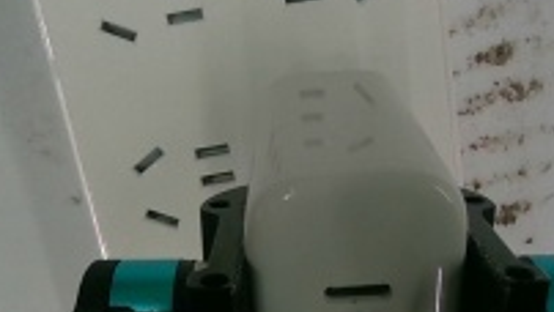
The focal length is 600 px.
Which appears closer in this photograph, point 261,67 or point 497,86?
point 261,67

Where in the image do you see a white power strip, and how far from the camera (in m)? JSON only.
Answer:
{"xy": [231, 23], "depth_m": 0.128}

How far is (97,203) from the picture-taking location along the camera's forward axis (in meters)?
0.134

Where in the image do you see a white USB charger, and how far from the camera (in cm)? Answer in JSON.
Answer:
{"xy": [357, 283], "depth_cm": 8.3}

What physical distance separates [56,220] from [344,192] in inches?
4.33

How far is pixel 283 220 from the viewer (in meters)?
0.080

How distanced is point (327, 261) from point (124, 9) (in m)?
0.074

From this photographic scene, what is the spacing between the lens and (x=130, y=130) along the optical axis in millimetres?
131

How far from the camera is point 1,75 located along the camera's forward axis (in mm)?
155

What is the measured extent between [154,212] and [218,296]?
6.4 centimetres

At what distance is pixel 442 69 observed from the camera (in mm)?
133

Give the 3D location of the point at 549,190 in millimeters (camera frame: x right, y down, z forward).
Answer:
(78, 10, 170)

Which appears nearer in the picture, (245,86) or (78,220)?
(245,86)

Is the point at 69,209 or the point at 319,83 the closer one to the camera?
the point at 319,83

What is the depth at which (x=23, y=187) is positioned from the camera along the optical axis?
16.1 centimetres

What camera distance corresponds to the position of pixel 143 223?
135 mm

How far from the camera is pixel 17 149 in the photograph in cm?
15.9

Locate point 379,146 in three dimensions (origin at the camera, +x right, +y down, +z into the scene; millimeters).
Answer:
(14, -1, 83)

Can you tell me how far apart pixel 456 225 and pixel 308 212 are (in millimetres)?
21
